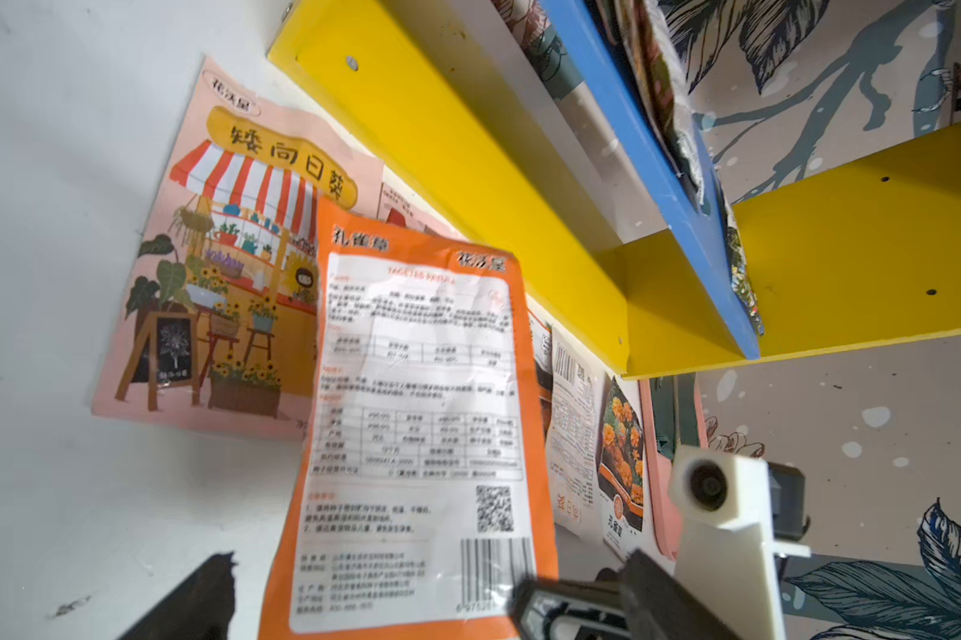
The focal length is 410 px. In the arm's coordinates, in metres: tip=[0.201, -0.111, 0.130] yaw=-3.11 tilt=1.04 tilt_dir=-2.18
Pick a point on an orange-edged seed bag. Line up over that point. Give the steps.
Orange-edged seed bag: pixel (418, 526)
Where the gripper would land: (299, 540)
Error right in the picture ≈ 0.036 m
Error up in the picture ≈ 0.002 m
Picture right, in the arm's axes = (cos(yaw), sin(yaw)) = (cos(-3.11), sin(-3.11)) = (-1.000, -0.032)
Picture up, in the arm's axes = (-sin(yaw), cos(yaw)) = (0.032, -1.000)
Move = error right · picture right + error up · picture up = 0.036 · (-1.000, -0.032) + 0.002 · (0.032, -1.000) = (-0.036, -0.003) m
Target = tip + move = (0.201, -0.111) + (-0.036, -0.003) = (0.165, -0.114) m
Distance to move = √((-0.036)² + (-0.003)²) = 0.036 m
Lined up to begin with (within 0.02 m)? 0.036 ≥ 0.02, so no
